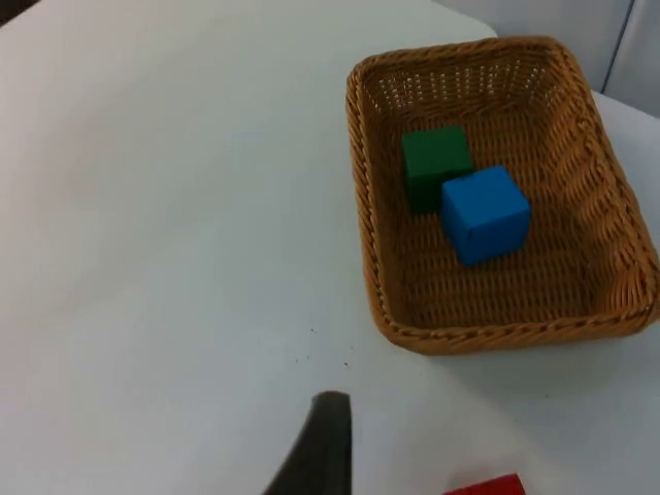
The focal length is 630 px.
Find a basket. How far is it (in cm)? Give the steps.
Location: (367, 237)
Edges: (356, 210), (625, 180)
Size in the image = √((625 - 356)² + (210 - 180)²) = 271 px
True size ≈ 19.7 cm
Distance from the camera = focal length × true size / size in the image = 630 × 19.7 / 271 = 45.8 cm
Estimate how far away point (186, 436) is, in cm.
46.4
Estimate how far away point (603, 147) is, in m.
0.484
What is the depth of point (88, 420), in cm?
48.0
